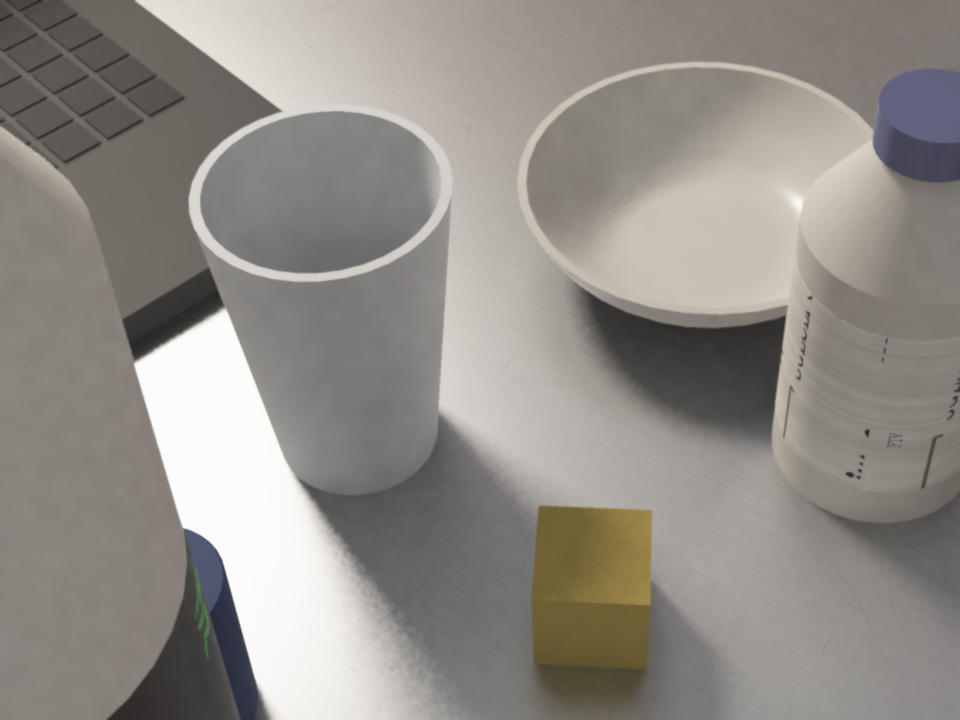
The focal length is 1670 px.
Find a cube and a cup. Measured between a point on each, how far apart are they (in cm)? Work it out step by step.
Cube: at (592, 587), depth ≈ 45.5 cm
Cup: at (341, 328), depth ≈ 45.3 cm
Offset across the image ≈ 9.8 cm
Depth offset = 45.5 - 45.3 = 0.2 cm
Distance = √(offset across the image² + depth offset²) = √(9.8² + 0.2²) = 9.8 cm
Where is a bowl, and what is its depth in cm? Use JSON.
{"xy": [684, 187], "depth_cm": 60.5}
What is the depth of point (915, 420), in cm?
46.9
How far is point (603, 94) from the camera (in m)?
0.600
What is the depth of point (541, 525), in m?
0.470
